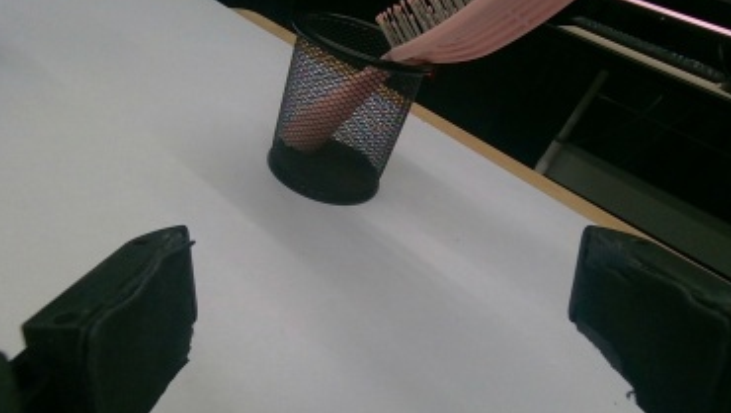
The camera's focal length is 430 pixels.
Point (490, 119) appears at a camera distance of 168 centimeters.
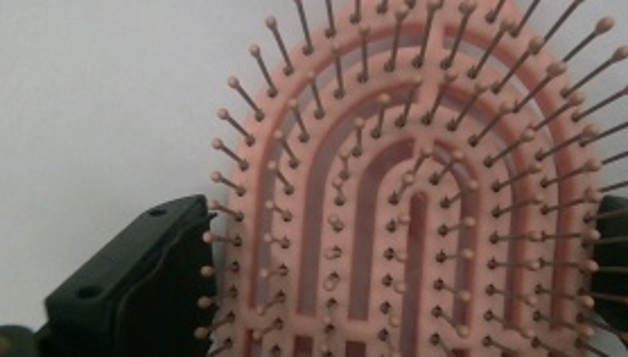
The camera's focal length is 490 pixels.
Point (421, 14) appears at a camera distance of 9 centimeters.
